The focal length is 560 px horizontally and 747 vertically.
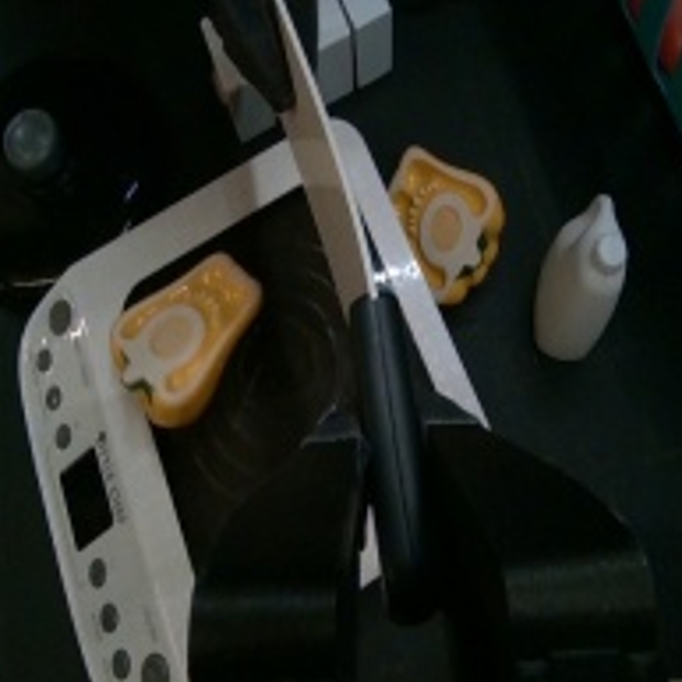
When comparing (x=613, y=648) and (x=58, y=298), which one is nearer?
(x=613, y=648)

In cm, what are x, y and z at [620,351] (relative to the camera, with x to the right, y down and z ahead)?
(13.2, 0.4, 25.6)

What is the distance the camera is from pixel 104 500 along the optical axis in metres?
0.228

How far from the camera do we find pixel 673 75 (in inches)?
10.19

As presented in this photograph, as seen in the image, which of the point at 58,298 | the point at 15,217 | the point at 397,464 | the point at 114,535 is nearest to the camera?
the point at 397,464

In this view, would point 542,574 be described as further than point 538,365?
No

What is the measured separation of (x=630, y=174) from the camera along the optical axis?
10.92 inches

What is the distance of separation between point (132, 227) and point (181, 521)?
4.60 inches

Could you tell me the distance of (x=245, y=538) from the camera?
0.269 ft

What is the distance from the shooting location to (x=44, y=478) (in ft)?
0.780

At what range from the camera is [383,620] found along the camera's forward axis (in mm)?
234

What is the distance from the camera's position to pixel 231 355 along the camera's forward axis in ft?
0.768

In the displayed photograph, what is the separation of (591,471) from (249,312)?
0.159 meters

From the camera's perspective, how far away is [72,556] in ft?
0.749

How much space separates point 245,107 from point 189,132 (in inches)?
1.72

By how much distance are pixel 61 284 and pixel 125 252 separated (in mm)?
30

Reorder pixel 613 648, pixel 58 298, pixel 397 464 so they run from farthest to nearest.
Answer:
pixel 58 298
pixel 397 464
pixel 613 648

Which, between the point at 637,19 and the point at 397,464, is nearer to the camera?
the point at 397,464

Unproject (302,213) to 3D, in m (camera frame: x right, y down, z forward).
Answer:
(-0.017, -0.042, 0.249)

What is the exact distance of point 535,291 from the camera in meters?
0.265

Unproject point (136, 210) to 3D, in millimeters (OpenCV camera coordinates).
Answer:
(-101, -48, 279)

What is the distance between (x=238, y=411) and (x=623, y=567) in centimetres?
17.6

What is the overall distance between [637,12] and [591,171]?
6.2cm
